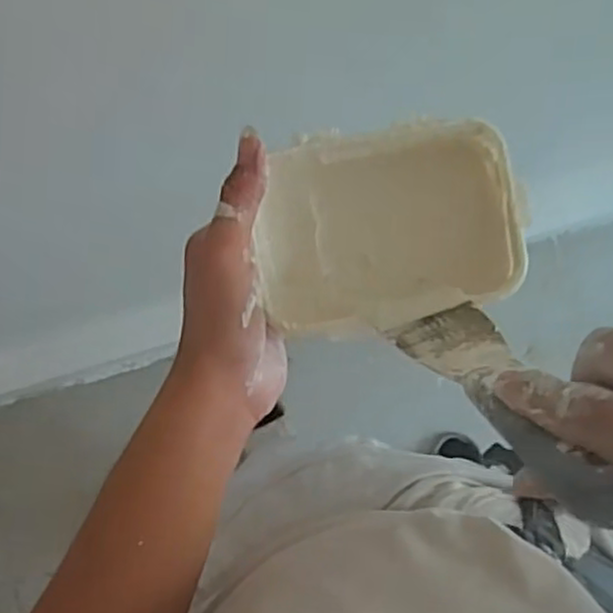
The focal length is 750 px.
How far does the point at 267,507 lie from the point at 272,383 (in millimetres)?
133

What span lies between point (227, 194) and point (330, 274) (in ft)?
0.26

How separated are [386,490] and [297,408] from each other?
37.00 inches

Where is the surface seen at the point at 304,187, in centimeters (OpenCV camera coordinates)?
(0.0, -6.3, 41.6)

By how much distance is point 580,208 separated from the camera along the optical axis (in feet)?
4.74

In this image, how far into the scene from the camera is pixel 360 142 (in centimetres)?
39.8

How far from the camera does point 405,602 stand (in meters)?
0.32

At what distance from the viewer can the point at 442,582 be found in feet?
1.09

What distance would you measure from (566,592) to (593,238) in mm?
1242

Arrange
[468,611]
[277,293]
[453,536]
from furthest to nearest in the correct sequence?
[277,293]
[453,536]
[468,611]

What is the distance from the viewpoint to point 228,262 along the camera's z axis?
0.36m

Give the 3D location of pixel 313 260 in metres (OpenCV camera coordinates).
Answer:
(0.004, -0.024, 0.419)

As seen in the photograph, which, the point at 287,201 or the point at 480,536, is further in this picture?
the point at 287,201

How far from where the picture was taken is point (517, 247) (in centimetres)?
38.6

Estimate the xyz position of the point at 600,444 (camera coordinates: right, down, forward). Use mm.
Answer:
(88, 41, 217)

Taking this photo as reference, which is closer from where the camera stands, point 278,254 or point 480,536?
point 480,536

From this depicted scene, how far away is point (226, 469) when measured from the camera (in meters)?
0.39

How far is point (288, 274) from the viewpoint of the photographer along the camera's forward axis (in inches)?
16.40

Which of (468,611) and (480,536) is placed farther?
(480,536)

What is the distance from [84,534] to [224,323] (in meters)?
0.13

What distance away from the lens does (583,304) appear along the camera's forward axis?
58.91 inches

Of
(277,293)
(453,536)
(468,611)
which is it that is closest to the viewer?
(468,611)

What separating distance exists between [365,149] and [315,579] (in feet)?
0.73
